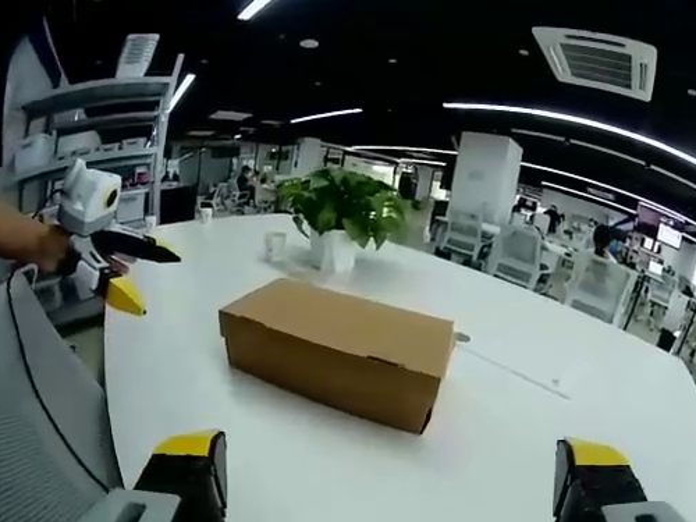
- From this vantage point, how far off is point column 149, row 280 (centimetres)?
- approximately 66.7 cm
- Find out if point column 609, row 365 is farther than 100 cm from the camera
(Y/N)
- N
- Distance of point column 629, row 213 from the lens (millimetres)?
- approximately 3941 mm
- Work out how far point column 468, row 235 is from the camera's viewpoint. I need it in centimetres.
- approximately 327.1 cm
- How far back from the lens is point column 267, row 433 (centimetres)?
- approximately 27.9 cm
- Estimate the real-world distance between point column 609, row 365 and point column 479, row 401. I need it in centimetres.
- approximately 41.7 cm
